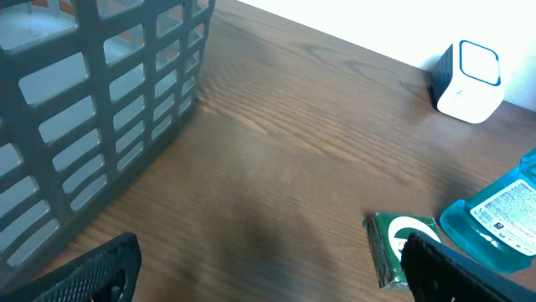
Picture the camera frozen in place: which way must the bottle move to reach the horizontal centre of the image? left
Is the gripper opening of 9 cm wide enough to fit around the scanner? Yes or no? no
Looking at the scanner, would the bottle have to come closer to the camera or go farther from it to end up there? farther
